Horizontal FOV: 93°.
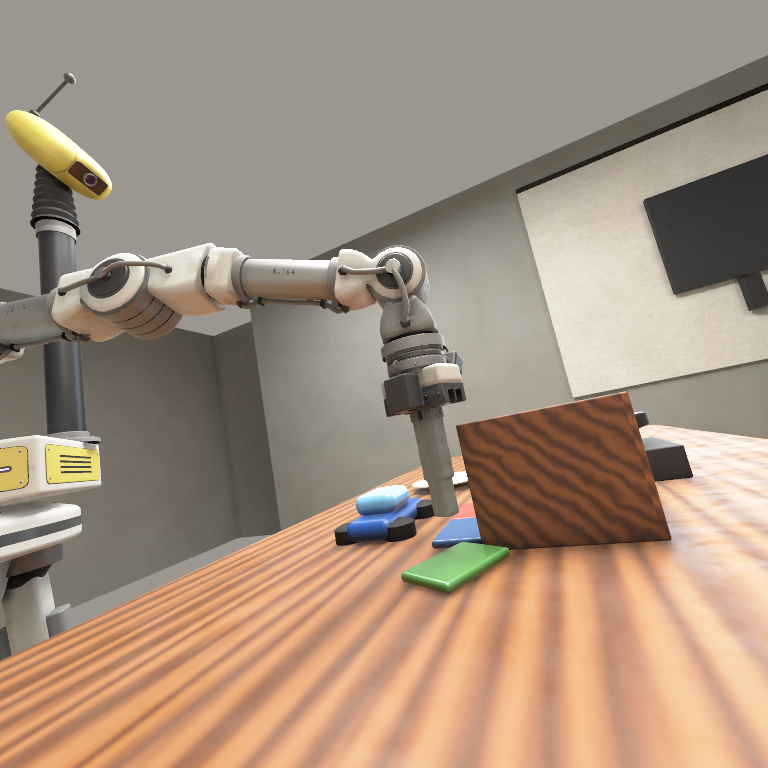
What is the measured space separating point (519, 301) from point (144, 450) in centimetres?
418.0

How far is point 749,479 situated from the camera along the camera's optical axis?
1.422 feet

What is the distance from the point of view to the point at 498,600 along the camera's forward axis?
0.858ft

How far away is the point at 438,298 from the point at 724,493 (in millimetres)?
2623

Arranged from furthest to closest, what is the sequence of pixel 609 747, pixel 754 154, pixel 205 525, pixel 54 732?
pixel 205 525 → pixel 754 154 → pixel 54 732 → pixel 609 747

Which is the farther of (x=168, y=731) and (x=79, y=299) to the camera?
(x=79, y=299)

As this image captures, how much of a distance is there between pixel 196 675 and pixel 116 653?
0.373ft

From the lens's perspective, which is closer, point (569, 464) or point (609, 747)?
point (609, 747)

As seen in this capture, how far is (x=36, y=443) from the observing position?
18.99 inches

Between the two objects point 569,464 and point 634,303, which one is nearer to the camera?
point 569,464

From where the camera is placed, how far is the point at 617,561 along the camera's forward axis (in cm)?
28.7

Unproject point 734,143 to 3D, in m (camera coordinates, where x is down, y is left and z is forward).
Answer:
(-1.457, -2.123, 2.187)

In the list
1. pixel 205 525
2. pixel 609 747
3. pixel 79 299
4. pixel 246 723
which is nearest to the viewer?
pixel 609 747

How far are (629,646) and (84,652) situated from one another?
1.363 ft

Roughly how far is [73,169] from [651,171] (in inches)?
119.15

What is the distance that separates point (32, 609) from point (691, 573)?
819mm

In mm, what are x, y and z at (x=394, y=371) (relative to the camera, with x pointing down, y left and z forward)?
(-13, -11, 372)

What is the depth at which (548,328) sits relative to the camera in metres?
2.55

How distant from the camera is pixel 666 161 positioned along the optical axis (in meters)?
2.32

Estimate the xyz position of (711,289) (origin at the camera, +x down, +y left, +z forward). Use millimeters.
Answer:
(-572, -1982, 2185)

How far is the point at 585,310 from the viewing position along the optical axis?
2450mm

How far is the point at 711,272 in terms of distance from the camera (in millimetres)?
2159

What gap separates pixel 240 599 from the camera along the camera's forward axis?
14.35 inches
